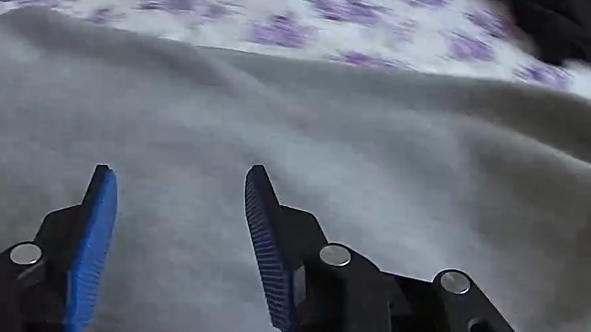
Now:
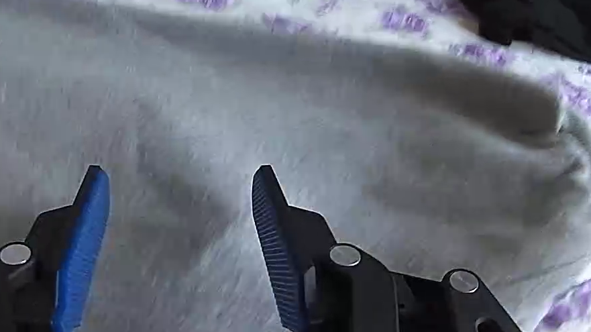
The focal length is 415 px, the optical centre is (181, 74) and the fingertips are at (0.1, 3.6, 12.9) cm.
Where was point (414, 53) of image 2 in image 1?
[483, 81]
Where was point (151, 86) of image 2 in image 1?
[230, 125]
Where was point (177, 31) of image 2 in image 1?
[256, 70]
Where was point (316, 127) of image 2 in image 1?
[387, 157]
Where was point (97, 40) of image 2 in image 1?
[176, 82]
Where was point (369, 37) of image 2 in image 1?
[441, 67]
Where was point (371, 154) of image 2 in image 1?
[437, 178]
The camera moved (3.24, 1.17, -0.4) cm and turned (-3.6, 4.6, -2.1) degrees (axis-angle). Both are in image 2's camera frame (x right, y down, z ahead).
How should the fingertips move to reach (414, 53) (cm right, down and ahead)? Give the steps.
Same point in image 1: (483, 81)
Lens distortion: too large to triangulate
Depth ~ 18.4 cm
Right of the camera ~ 11.7 cm
Down from the camera ~ -1.0 cm
Offset = (right, down, depth) - fingertips = (11.7, -1.0, 18.4) - (0.1, 3.6, 12.9) = (11.6, -4.6, 5.5) cm
If I closed now, would that point be between the fingertips? no
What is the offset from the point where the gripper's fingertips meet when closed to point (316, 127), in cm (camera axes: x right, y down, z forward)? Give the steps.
Same point in image 1: (387, 157)
Lens distortion: too large to triangulate
Depth ~ 17.5 cm
Right of the camera ~ 6.0 cm
Down from the camera ~ 2.3 cm
Offset = (right, down, depth) - fingertips = (6.0, 2.3, 17.5) - (0.1, 3.6, 12.9) = (5.9, -1.3, 4.6) cm
If I closed now, would that point be between the fingertips? no
